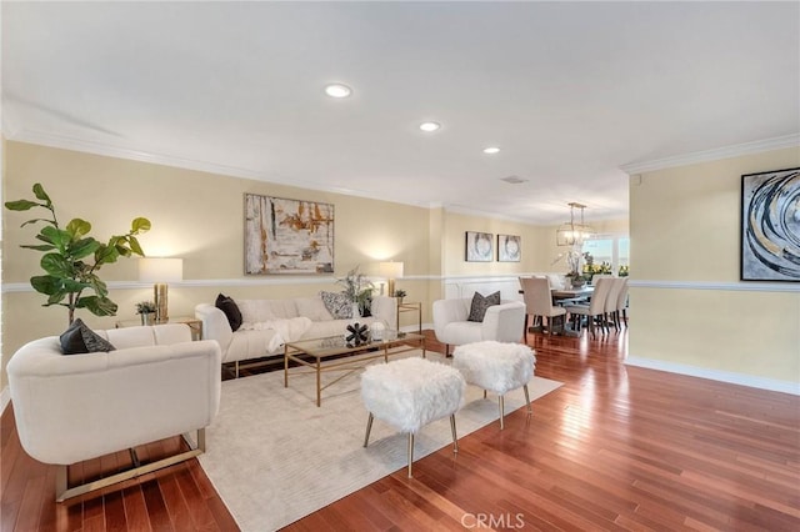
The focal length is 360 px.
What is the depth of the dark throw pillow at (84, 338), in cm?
199.1
